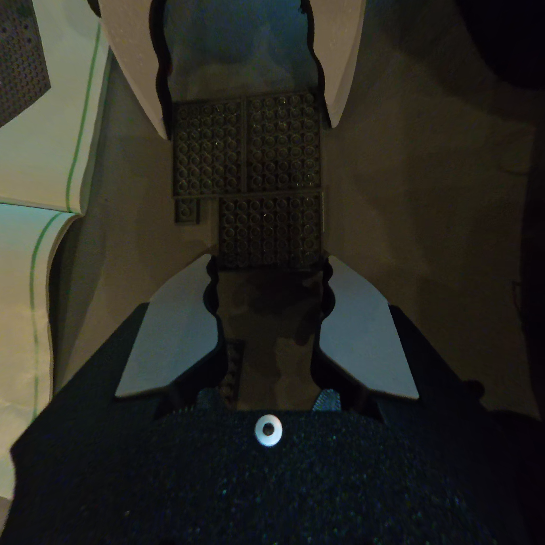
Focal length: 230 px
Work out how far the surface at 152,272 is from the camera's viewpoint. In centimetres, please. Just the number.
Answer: 15.4
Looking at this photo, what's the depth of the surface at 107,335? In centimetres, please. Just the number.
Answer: 15.4
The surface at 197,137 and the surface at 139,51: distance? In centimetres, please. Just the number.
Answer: 4.4
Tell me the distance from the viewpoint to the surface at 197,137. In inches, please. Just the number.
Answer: 5.8
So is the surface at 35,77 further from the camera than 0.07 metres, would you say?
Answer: yes
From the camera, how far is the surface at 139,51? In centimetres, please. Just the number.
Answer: 11.1
